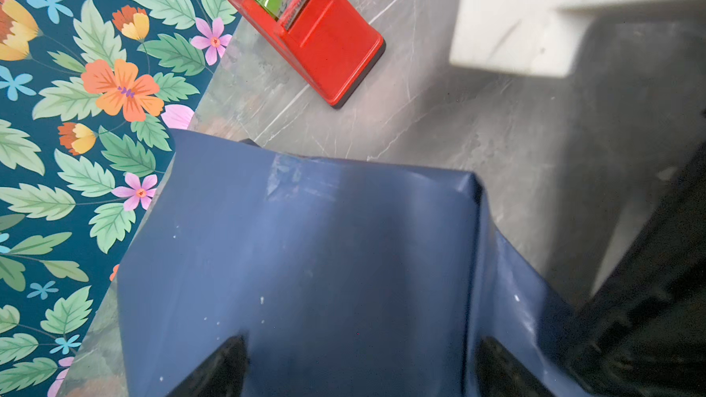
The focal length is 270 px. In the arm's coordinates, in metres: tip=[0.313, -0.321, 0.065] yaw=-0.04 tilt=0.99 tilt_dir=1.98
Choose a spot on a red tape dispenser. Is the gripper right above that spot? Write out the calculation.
Red tape dispenser: pixel (314, 27)
Spot straight below the gripper: (421, 343)
Offset right in the image ≈ -0.032 m
Offset up in the image ≈ 0.175 m
Image right, in the arm's axes = (cos(yaw), sin(yaw)) = (cos(-0.04), sin(-0.04)) = (0.999, -0.040)
Image up, in the arm's axes = (-sin(yaw), cos(yaw)) = (0.040, 0.999)
Move = offset right × image right + offset up × image up = -0.032 × (0.999, -0.040) + 0.175 × (0.040, 0.999) = (-0.025, 0.176) m
Target = tip + move = (0.313, -0.321) + (-0.025, 0.176) = (0.288, -0.145) m
Length of the move = √((-0.025)² + 0.176²) = 0.178 m
Lined up (within 0.02 m)? 0.178 ≥ 0.02, so no
